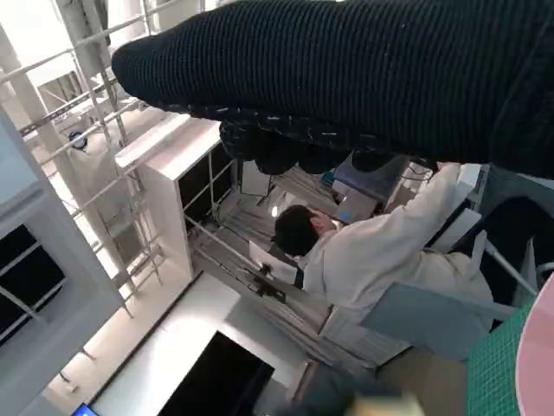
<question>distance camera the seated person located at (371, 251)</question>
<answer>approx. 40.4 inches</answer>
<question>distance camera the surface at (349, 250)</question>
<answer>approx. 41.7 inches</answer>
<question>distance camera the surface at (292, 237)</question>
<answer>approx. 48.3 inches</answer>
